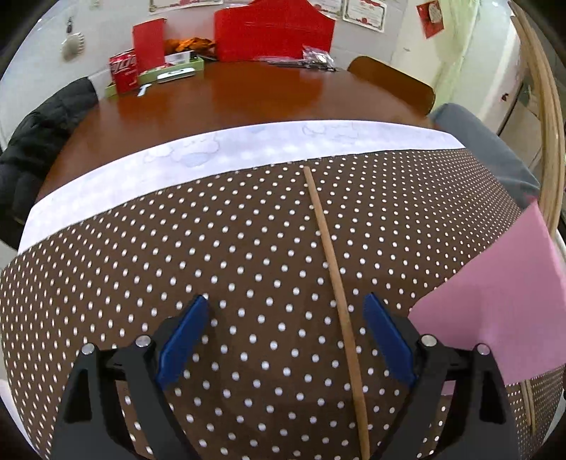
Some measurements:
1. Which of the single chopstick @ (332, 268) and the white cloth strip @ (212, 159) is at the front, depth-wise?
I'd say the single chopstick.
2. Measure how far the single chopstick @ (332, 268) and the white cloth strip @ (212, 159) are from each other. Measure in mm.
The distance is about 146 millimetres.
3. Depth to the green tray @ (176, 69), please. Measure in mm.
Estimated at 396 millimetres.
